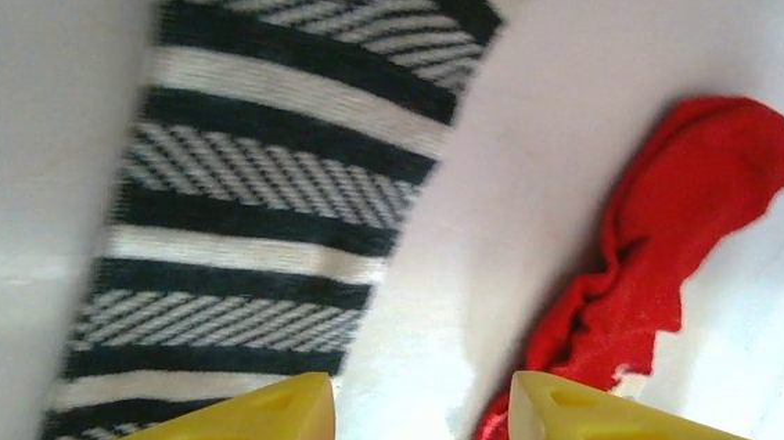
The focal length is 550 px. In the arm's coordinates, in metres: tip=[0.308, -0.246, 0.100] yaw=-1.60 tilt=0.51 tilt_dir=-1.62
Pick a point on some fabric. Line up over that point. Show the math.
Fabric: pixel (708, 173)
Spot straight below the gripper: (293, 228)
Gap right in the picture ≈ 0.173 m
Gap up in the picture ≈ -0.020 m (measured parallel to the ground, though from here the point appears above the landing spot)
Picture right, in the arm's axes = (cos(yaw), sin(yaw)) = (cos(-1.60), sin(-1.60)) = (-0.029, -1.000)
Picture up, in the arm's axes = (-sin(yaw), cos(yaw)) = (1.000, -0.029)
Move = gap right · picture right + gap up · picture up = 0.173 · (-0.029, -1.000) + (-0.020) · (1.000, -0.029) = (-0.025, -0.172) m
Target = tip + move = (0.308, -0.246) + (-0.025, -0.172) = (0.283, -0.418) m
Length of the move = √((-0.025)² + (-0.172)²) = 0.174 m
Lined up to begin with (within 0.02 m)? 0.174 ≥ 0.02, so no
